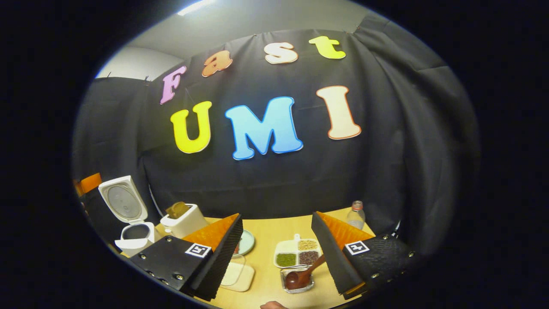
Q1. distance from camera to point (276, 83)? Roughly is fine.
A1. 608 mm

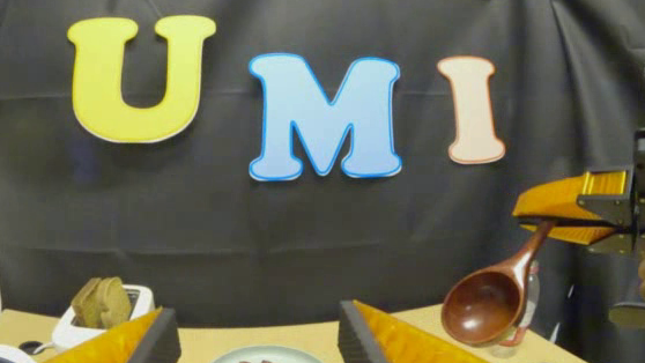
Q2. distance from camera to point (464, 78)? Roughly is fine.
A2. 939 mm

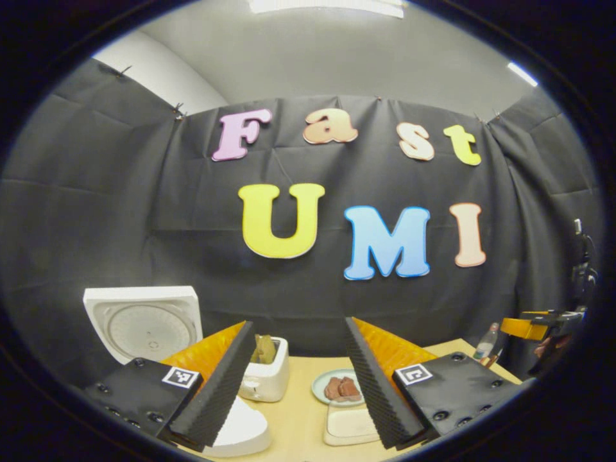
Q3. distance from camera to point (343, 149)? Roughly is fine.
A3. 863 mm

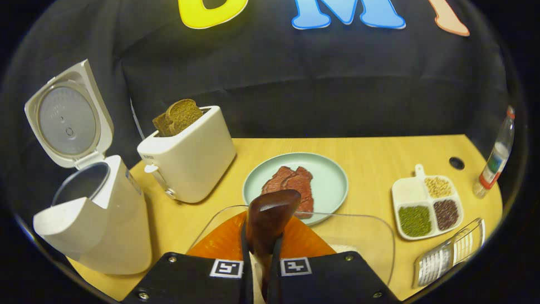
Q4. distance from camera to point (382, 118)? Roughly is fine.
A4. 441 mm

